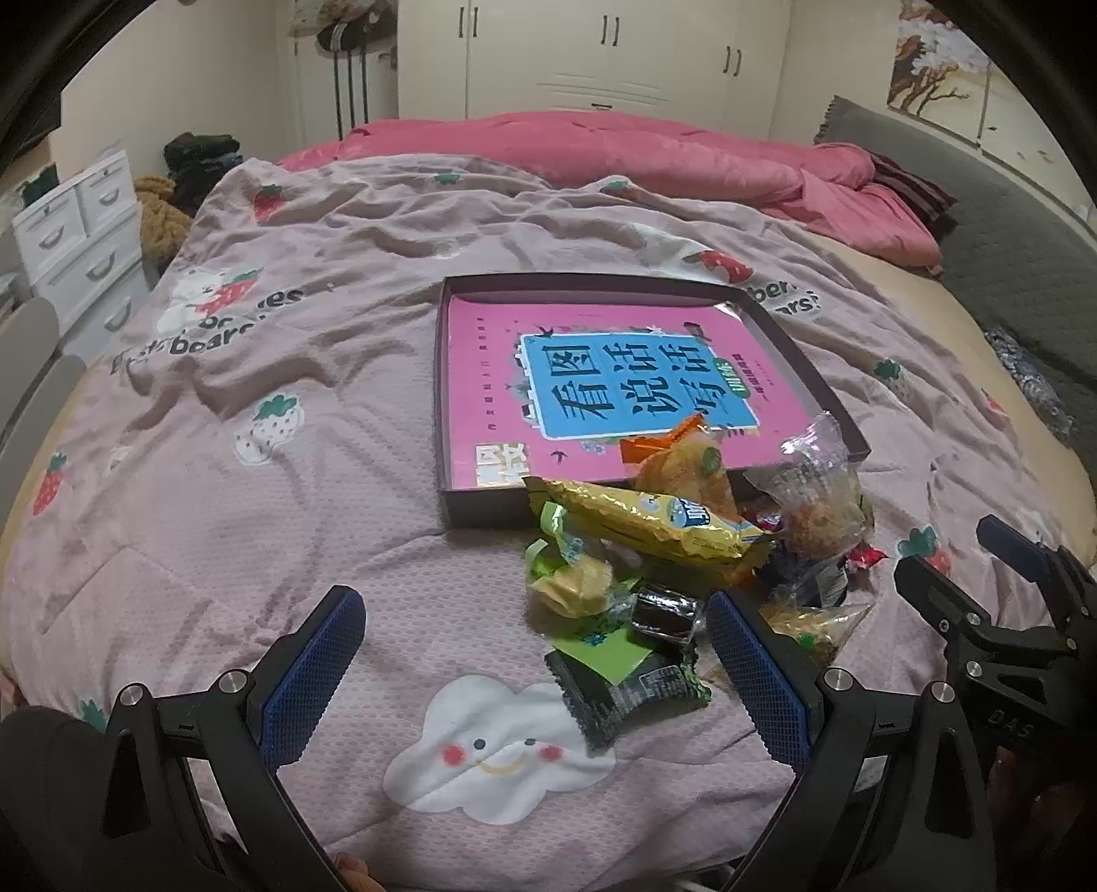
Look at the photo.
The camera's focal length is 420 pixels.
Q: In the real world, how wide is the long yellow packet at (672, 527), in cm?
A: 2.6 centimeters
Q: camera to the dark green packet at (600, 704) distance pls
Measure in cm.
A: 16.2 centimeters
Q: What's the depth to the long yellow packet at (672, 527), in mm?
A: 173 millimeters
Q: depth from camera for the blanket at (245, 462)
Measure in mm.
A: 228 millimeters
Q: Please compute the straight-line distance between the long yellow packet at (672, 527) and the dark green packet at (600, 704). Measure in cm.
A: 8.3 centimeters
